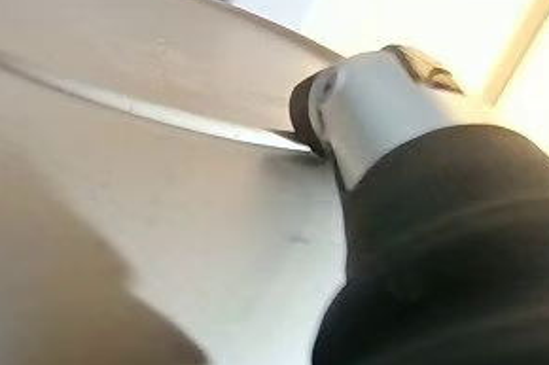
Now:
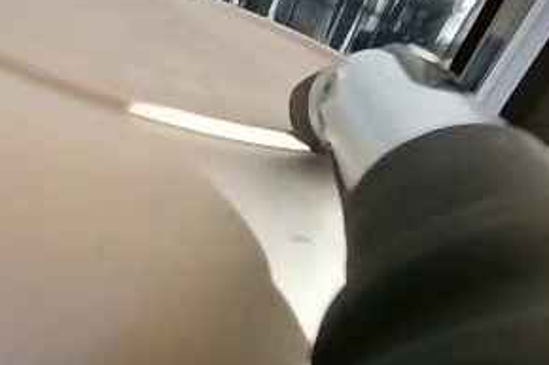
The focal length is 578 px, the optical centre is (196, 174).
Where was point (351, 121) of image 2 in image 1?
on the gripper
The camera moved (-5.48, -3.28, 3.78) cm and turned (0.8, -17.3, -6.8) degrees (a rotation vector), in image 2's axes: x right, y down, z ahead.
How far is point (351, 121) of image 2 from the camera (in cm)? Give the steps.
Match in image 1: it moves with the camera, so can't triangulate
Depth ~ 8.5 cm
